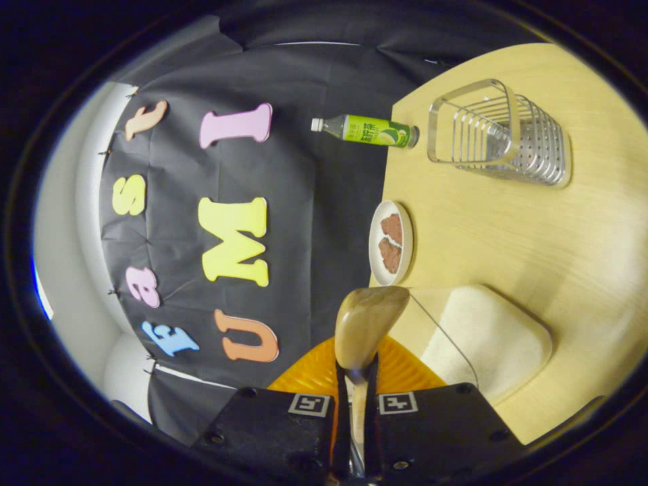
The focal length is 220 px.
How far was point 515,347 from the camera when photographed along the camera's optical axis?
0.112 m

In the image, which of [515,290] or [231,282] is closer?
[515,290]

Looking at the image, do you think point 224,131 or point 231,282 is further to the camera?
point 231,282

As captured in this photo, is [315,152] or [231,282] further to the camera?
[231,282]

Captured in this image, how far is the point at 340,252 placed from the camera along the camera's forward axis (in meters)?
0.771

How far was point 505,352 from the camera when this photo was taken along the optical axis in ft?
0.395

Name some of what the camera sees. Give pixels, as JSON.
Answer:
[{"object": "clear rice container", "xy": [484, 337]}]

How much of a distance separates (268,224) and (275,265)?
172 millimetres

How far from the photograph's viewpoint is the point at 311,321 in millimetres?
808

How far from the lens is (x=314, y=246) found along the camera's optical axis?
767 mm

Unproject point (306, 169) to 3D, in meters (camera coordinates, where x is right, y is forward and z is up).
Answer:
(-0.063, 0.689, 0.277)

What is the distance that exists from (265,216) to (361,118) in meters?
0.511

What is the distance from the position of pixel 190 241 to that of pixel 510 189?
96.1 centimetres

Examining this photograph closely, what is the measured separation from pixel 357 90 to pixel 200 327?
4.065 feet

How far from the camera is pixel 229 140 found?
0.653 meters

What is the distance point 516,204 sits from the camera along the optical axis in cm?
15.0

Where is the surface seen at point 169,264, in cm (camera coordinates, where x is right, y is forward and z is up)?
(-68.9, 76.8, -9.8)

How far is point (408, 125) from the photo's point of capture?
39.2 cm
